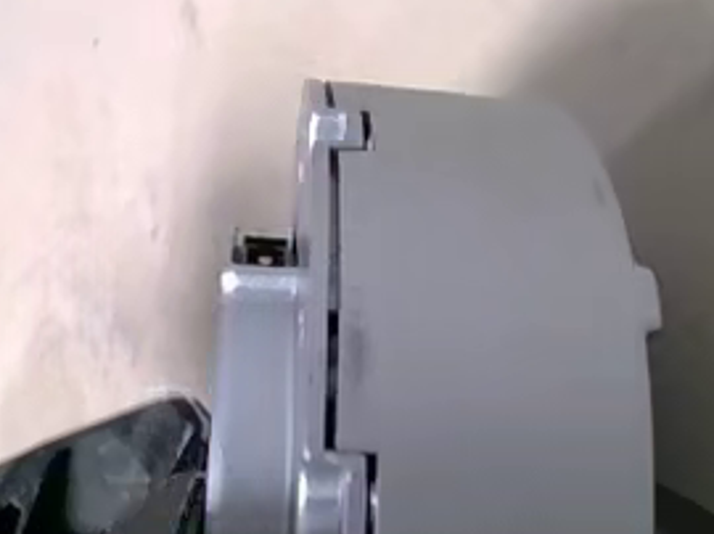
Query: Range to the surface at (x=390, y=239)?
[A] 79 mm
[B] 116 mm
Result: [A] 79 mm
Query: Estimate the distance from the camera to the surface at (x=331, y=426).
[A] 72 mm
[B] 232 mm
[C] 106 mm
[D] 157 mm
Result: [A] 72 mm
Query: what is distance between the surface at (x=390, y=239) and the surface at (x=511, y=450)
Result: 18 mm
